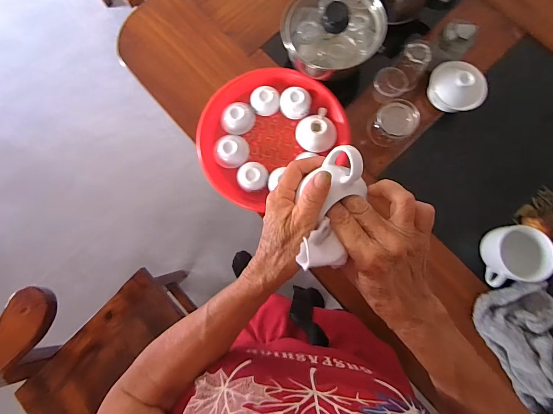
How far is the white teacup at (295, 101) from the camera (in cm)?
59.4
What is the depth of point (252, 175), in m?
0.565
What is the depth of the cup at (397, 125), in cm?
56.0
